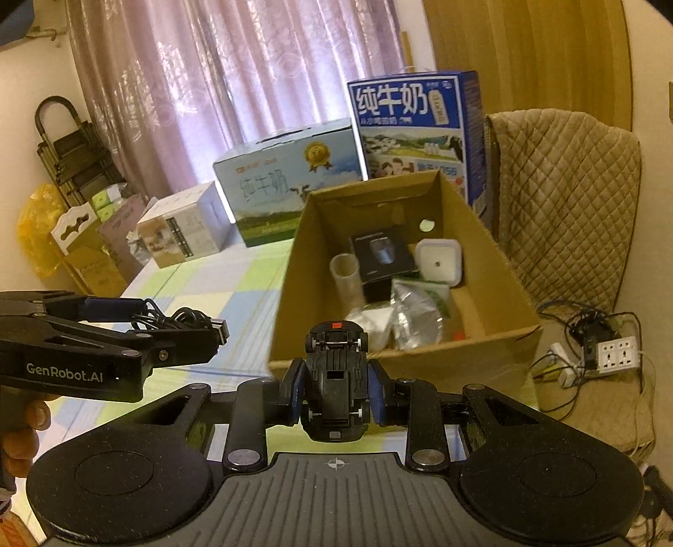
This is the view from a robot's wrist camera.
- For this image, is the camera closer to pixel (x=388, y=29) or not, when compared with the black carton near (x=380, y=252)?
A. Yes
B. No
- B
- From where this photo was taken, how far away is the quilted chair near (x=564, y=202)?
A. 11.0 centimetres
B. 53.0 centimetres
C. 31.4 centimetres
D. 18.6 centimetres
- B
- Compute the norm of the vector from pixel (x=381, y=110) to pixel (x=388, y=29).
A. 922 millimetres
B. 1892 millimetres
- A
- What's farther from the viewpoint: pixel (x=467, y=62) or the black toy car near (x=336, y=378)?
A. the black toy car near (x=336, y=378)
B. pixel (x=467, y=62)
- B
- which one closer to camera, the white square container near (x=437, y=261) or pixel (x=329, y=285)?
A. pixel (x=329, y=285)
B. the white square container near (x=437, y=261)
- B
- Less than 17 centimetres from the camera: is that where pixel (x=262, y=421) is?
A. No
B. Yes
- B
